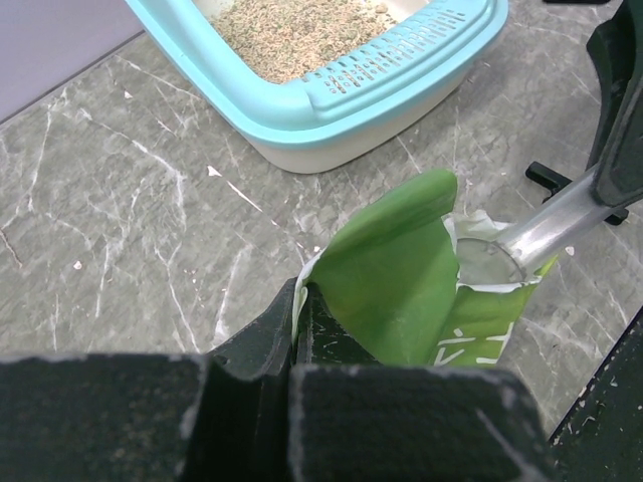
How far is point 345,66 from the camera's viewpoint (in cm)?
36.9

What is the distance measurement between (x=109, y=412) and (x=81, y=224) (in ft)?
1.597

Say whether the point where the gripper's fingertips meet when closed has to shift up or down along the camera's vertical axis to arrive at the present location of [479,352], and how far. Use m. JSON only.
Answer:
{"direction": "down", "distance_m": 0.040}

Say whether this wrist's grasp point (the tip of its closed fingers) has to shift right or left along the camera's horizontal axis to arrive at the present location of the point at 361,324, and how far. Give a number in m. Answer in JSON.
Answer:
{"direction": "right", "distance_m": 0.023}

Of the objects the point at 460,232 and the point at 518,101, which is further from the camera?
the point at 518,101

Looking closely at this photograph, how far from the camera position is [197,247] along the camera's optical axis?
41.7 cm

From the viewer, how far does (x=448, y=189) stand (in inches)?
5.57

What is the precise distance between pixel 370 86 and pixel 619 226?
279 mm

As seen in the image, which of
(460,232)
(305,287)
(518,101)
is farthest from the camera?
(518,101)

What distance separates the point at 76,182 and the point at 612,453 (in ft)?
1.956

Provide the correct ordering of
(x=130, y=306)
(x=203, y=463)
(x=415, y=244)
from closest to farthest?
(x=203, y=463), (x=415, y=244), (x=130, y=306)

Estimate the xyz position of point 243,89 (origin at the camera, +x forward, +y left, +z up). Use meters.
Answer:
(0.353, 0.069, 0.138)

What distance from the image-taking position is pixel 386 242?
148mm

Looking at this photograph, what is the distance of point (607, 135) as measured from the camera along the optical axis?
0.720ft

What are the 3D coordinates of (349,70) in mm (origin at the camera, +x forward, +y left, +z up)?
(363, -27, 160)

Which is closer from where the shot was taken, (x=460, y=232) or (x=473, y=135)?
(x=460, y=232)

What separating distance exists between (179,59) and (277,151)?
0.150 m

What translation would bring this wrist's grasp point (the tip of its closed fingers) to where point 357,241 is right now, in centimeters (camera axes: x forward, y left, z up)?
(-1.2, -1.9, 1.8)

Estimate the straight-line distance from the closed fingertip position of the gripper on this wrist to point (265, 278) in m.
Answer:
0.249

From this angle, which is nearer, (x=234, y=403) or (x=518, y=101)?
(x=234, y=403)

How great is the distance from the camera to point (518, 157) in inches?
16.84

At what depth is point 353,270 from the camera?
148 mm

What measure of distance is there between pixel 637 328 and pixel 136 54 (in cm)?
68.8

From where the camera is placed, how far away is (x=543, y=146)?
431 mm

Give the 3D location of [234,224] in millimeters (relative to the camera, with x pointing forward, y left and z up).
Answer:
(425, 92, 21)

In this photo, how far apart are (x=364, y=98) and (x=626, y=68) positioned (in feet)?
0.620

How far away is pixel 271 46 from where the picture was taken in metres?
0.532
